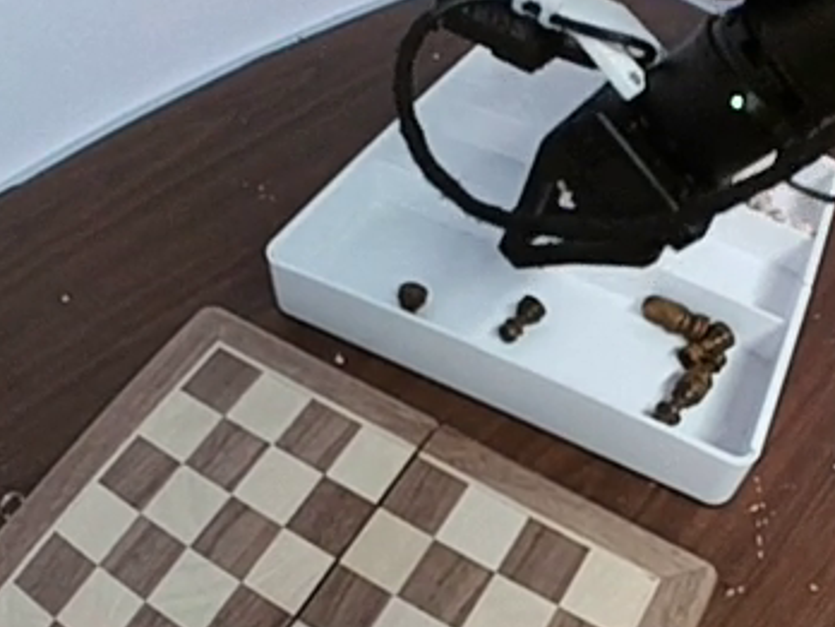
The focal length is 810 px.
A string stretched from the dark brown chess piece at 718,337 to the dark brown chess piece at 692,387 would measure 41mm.
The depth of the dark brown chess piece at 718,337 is 430mm.
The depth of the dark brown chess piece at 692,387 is 409mm.
